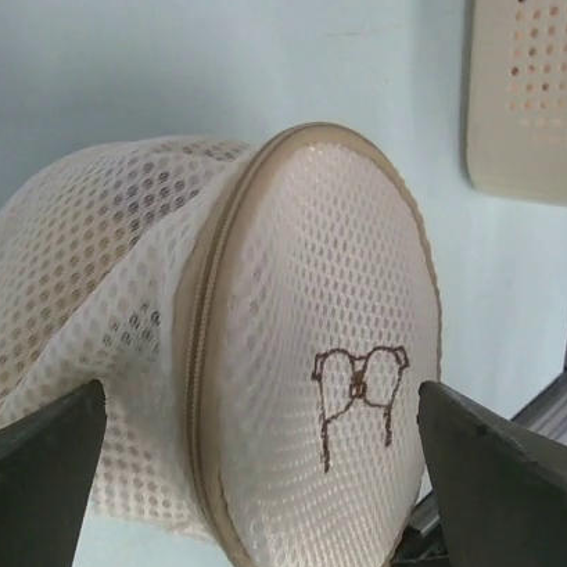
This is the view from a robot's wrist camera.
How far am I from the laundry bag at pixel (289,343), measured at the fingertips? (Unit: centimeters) Roughly 1.5 cm.
